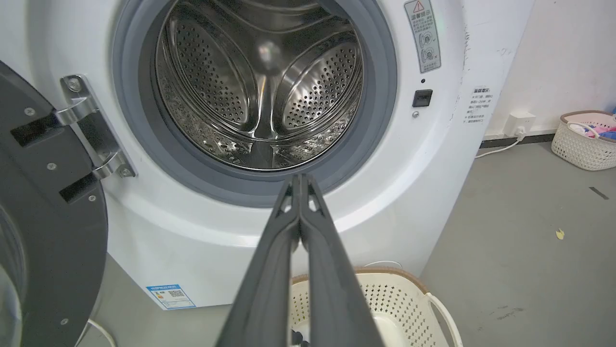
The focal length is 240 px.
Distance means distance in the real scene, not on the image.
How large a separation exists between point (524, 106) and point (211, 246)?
1242mm

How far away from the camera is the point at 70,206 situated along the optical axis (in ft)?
0.871

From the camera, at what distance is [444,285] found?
0.596 metres

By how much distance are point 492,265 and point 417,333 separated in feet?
1.153

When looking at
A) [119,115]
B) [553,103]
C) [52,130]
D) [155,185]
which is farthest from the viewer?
[553,103]

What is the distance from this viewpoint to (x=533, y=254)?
0.649 m

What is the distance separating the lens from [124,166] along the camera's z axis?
0.332 metres

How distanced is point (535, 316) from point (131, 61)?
0.909 metres

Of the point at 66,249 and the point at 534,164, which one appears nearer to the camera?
the point at 66,249

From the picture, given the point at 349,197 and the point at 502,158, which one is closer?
the point at 349,197

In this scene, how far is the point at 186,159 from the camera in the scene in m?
0.373

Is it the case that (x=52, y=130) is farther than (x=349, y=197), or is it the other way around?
(x=349, y=197)

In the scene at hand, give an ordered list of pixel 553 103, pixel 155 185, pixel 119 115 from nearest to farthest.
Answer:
pixel 119 115
pixel 155 185
pixel 553 103

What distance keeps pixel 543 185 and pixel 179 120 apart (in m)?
1.217

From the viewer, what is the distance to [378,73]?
0.941ft

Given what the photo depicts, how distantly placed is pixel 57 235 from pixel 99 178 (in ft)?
0.265

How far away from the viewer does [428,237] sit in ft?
1.525

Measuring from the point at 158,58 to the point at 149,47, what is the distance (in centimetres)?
5.0

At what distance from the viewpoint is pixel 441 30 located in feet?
0.867

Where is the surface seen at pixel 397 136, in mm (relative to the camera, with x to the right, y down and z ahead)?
(133, -63, 344)

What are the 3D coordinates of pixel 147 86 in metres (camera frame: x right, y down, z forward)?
(-0.204, -0.120, 0.300)

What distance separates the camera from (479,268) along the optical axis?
2.056 ft

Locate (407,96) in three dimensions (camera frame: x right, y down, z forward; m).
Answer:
(0.133, -0.110, 0.309)
